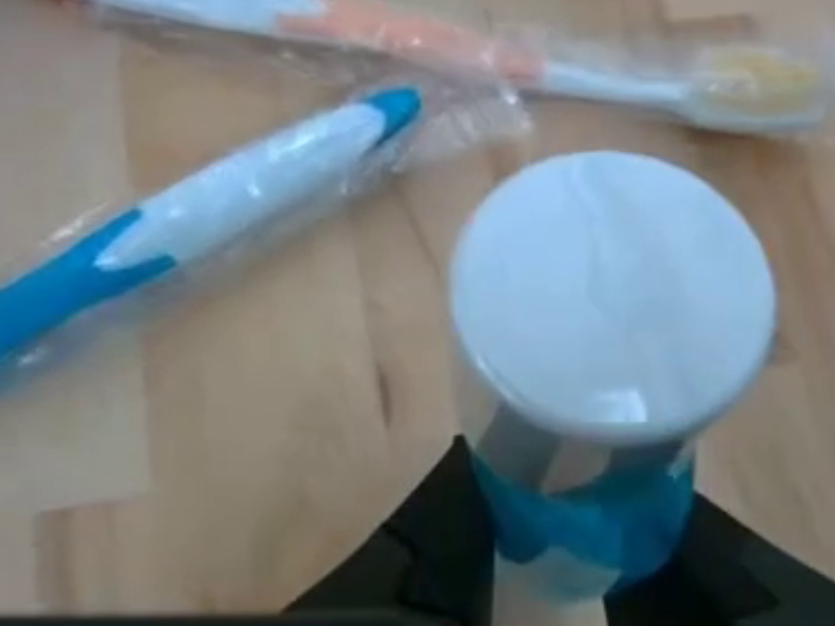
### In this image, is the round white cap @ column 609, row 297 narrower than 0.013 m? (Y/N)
N.

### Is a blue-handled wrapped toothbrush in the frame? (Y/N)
Y.

